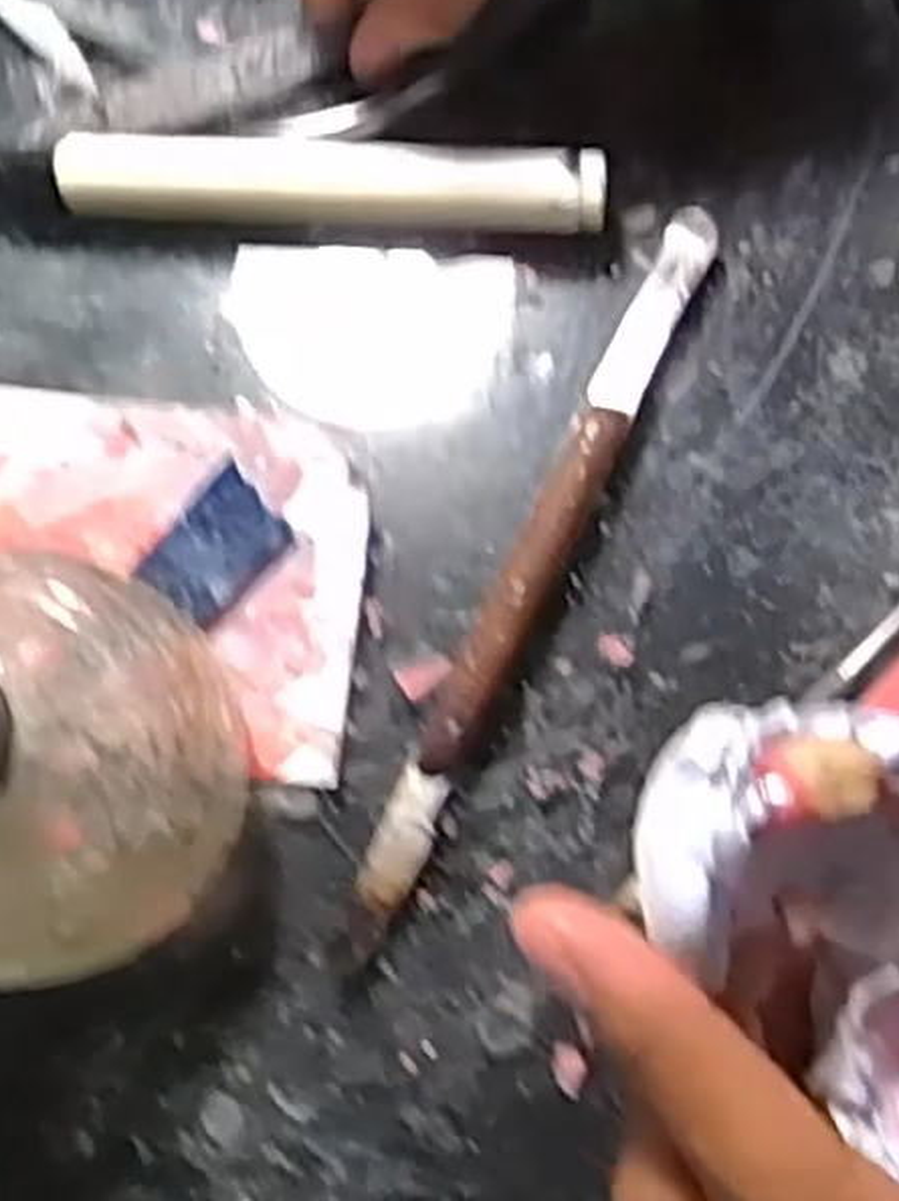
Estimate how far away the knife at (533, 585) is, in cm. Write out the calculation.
Edge pixels: (705, 210), (351, 950)
Actual size across the view ~ 17.0 cm
Size in pixels = sqrt((705 - 351)**2 + (950 - 210)**2) = 820 px
Focal length ~ 1280 px
Depth = focal length * actual size / size in pixels = 1280 * 17.0 / 820 = 26.5 cm
